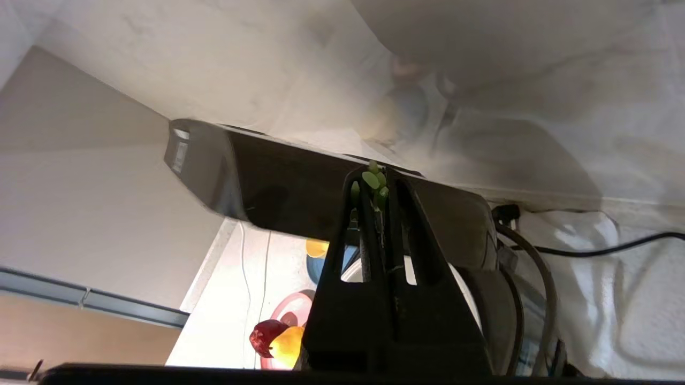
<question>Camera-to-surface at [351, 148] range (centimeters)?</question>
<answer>63.3 cm</answer>
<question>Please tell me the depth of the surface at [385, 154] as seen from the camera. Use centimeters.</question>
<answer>57.9 cm</answer>
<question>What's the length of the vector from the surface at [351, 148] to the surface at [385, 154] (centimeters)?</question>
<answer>7.9 cm</answer>
